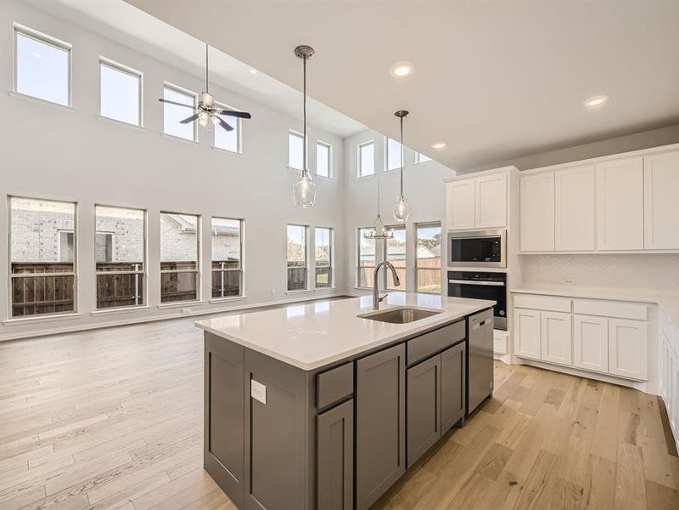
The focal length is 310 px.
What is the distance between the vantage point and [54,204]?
516 cm

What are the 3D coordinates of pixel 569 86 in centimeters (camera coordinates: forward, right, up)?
(253, 186, 136)

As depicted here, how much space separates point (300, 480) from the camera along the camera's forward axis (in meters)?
1.31

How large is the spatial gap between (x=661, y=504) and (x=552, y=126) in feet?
10.5

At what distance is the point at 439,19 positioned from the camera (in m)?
1.83

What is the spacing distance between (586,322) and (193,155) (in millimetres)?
7127

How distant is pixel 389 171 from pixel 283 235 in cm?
330

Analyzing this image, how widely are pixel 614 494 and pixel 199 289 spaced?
6.75 meters

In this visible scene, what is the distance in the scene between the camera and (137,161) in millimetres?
5866

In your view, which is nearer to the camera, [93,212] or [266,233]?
[93,212]

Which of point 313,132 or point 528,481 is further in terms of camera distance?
point 313,132

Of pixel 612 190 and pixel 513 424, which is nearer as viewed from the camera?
pixel 513 424

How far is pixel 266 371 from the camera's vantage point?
4.86 ft

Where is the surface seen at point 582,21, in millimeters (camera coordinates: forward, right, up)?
(1830, 1421, 1361)

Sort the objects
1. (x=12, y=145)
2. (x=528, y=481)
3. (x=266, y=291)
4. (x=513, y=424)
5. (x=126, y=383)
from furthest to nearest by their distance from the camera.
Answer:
(x=266, y=291) > (x=12, y=145) > (x=126, y=383) > (x=513, y=424) > (x=528, y=481)

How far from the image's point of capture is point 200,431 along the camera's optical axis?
7.83 ft

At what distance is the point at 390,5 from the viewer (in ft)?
5.67

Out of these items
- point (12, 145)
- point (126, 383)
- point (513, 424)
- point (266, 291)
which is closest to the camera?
point (513, 424)

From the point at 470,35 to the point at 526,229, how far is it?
273cm

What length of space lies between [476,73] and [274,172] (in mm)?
6277

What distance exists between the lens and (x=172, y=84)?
20.7ft

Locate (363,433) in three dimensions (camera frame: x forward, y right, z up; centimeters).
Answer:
(153, 12, -86)

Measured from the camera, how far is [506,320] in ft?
12.6
